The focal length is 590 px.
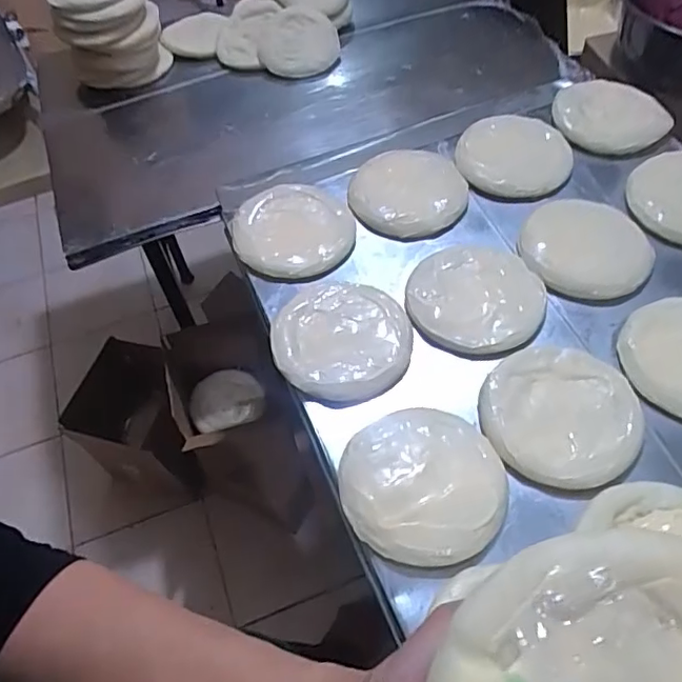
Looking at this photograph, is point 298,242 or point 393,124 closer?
point 298,242

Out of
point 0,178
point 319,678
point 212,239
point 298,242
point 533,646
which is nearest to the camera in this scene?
point 533,646

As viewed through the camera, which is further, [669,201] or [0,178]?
[0,178]

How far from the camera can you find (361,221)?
0.737 m

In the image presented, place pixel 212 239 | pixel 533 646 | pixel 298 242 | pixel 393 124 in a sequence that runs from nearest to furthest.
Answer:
pixel 533 646 → pixel 298 242 → pixel 393 124 → pixel 212 239

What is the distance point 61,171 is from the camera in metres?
1.156

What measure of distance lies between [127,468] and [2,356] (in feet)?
2.506

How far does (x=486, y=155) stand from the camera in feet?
2.476

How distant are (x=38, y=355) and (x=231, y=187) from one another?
1100 millimetres

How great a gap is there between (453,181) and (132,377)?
0.863m

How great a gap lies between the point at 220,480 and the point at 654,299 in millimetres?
928

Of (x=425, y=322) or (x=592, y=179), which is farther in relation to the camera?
(x=592, y=179)

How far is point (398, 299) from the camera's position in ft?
2.221

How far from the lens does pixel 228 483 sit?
4.021 ft

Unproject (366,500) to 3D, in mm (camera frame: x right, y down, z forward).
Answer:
(23, 141, 519)

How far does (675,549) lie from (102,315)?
1738 mm

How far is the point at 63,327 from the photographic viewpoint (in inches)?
67.94

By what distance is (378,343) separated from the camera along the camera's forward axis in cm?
61.5

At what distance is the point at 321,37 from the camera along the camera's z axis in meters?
1.055

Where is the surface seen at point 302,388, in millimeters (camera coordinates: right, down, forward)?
(-39, 49, 598)

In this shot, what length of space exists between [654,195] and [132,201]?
0.861 metres

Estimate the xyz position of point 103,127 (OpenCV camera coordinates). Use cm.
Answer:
(-42.9, -38.5, 105.9)

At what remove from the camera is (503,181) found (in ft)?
2.434
